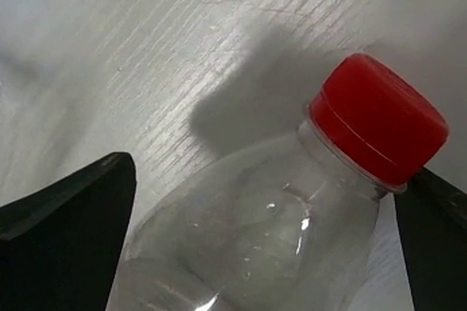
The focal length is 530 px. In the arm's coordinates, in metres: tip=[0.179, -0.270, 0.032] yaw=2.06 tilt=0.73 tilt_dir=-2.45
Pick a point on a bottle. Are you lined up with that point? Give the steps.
Bottle: at (239, 276)
Spot straight below the gripper: (261, 169)
Offset right in the image ~ -0.003 m
Offset up in the image ~ -0.028 m
Image right, in the arm's axes = (cos(yaw), sin(yaw)) = (cos(2.06), sin(2.06)) = (-0.470, 0.883)
Image up, in the arm's axes = (-sin(yaw), cos(yaw)) = (-0.883, -0.470)
Move = offset right * image right + offset up * image up = -0.003 * (-0.470, 0.883) + (-0.028) * (-0.883, -0.470) = (0.026, 0.011) m
Target = tip + move = (0.179, -0.270) + (0.026, 0.011) = (0.205, -0.259) m
Distance to move = sqrt(0.026**2 + 0.011**2) = 0.028 m
Lined up (within 0.02 m)? 0.028 >= 0.02, so no
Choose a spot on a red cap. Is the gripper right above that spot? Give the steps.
Red cap: at (376, 119)
Spot straight below the gripper: (261, 169)
Offset right in the image ~ 0.032 m
Offset up in the image ~ 0.019 m
Image right, in the arm's axes = (cos(yaw), sin(yaw)) = (cos(2.06), sin(2.06)) = (-0.470, 0.883)
Image up, in the arm's axes = (-sin(yaw), cos(yaw)) = (-0.883, -0.470)
Move = offset right * image right + offset up * image up = 0.032 * (-0.470, 0.883) + 0.019 * (-0.883, -0.470) = (-0.032, 0.019) m
Target = tip + move = (0.179, -0.270) + (-0.032, 0.019) = (0.147, -0.251) m
Distance to move = sqrt((-0.032)**2 + 0.019**2) = 0.037 m
Lined up (within 0.02 m)? 0.037 >= 0.02, so no
